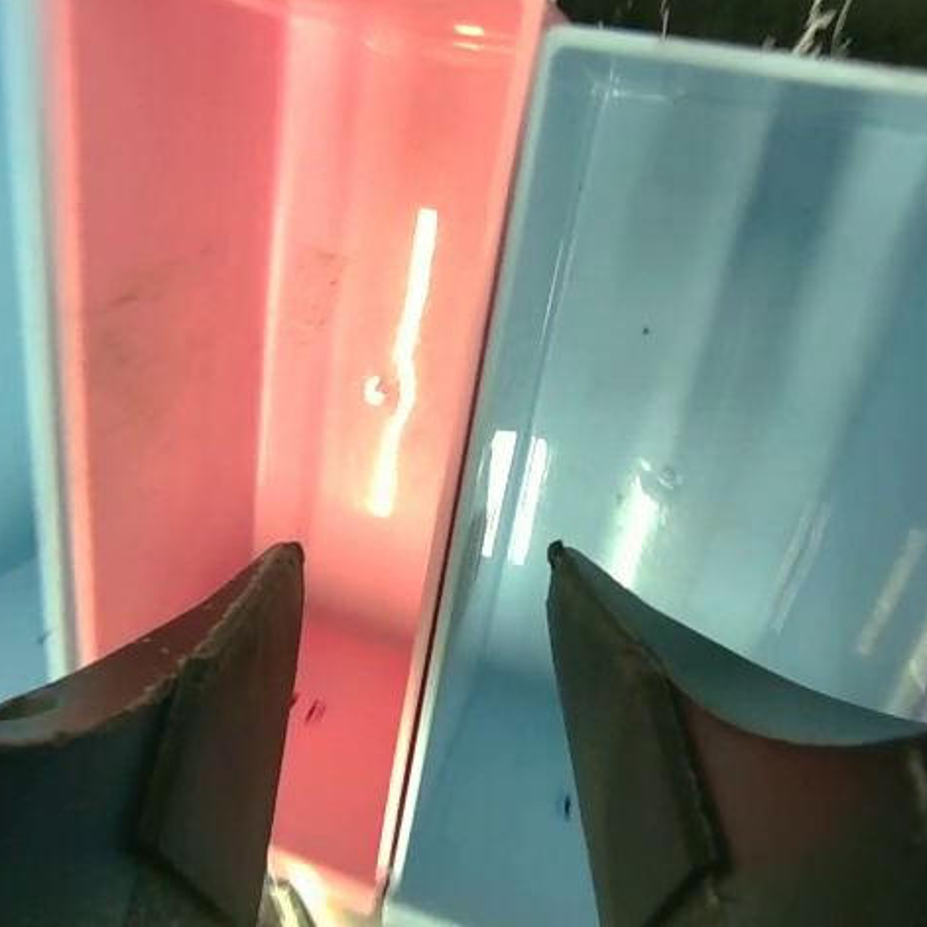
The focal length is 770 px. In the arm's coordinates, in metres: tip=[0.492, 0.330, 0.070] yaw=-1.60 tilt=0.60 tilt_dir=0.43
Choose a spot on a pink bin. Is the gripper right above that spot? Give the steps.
Pink bin: pixel (185, 337)
Spot straight below the gripper: (477, 478)
Error right in the picture ≈ -0.052 m
Error up in the picture ≈ 0.039 m
Picture right, in the arm's axes = (cos(yaw), sin(yaw)) = (cos(-1.60), sin(-1.60)) = (-0.029, -1.000)
Picture up, in the arm's axes = (-sin(yaw), cos(yaw)) = (1.000, -0.029)
Move = error right × picture right + error up × picture up = -0.052 × (-0.029, -1.000) + 0.039 × (1.000, -0.029) = (0.041, 0.051) m
Goal = tip + move = (0.492, 0.330) + (0.041, 0.051) = (0.533, 0.381) m
Length of the move = √(0.041² + 0.051²) = 0.065 m
Lined up (within 0.02 m)? 0.065 ≥ 0.02, so no
